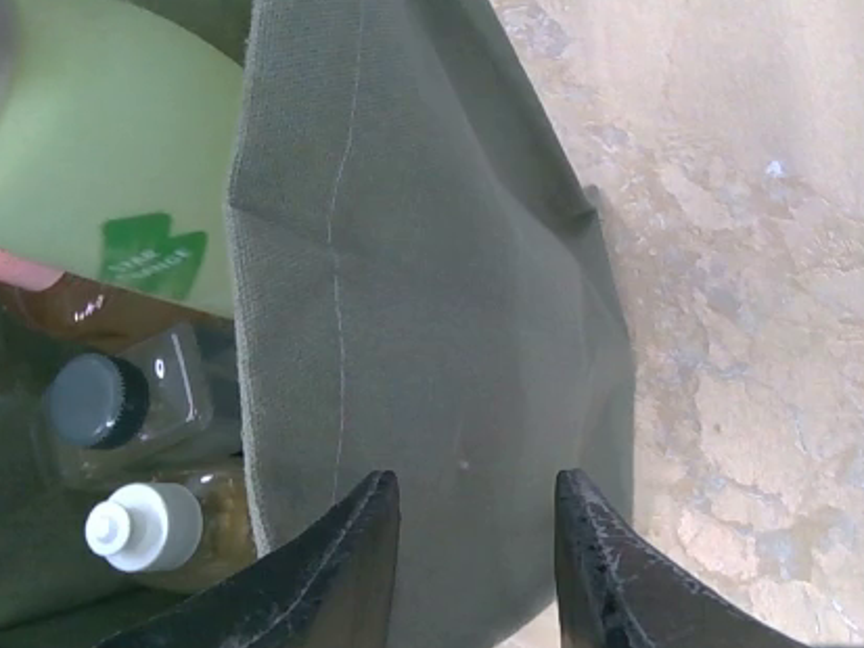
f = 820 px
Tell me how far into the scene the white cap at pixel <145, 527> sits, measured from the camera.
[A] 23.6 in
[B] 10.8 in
B

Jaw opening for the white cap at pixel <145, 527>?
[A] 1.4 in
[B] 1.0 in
A

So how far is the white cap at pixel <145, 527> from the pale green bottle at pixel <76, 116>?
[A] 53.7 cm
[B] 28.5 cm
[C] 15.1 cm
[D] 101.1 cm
C

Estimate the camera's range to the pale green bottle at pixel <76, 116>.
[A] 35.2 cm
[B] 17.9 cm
B

